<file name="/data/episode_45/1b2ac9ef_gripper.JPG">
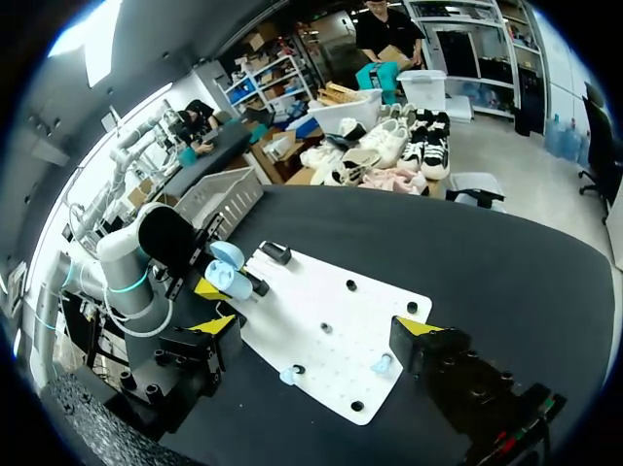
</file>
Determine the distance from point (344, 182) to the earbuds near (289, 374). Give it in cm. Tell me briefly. Around 69.3cm, point to point.
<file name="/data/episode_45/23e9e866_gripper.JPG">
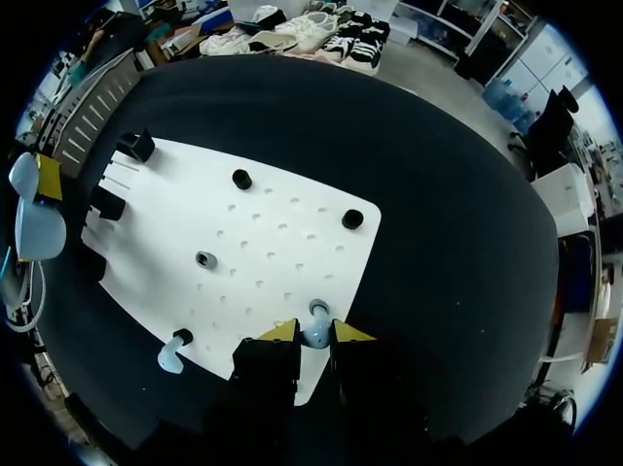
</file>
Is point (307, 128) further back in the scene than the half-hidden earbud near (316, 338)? Yes
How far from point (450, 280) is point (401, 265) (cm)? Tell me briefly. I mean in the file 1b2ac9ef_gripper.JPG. About 6.8cm, straight-line.
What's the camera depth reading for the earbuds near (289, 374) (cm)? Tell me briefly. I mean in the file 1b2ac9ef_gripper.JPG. It's roughly 18.0cm from the lens.
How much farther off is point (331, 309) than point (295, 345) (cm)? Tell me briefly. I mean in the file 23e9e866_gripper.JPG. 4.5cm behind.
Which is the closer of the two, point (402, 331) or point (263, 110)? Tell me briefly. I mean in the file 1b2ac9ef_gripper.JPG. Looks like point (402, 331).
